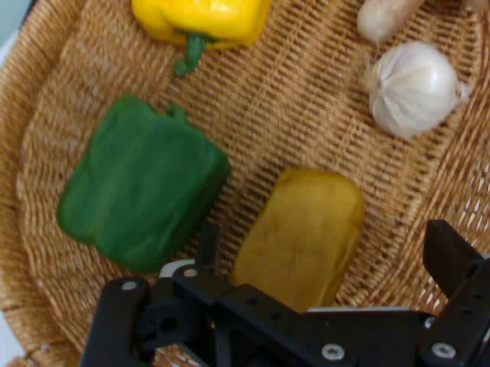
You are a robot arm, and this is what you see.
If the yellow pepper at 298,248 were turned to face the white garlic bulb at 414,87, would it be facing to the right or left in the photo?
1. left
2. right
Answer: 2.
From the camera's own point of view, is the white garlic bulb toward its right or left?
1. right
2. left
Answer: 1.
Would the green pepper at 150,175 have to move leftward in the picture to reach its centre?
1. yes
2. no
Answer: 2.
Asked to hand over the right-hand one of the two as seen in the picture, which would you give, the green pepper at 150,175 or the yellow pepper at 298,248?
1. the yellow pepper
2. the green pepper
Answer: 1.
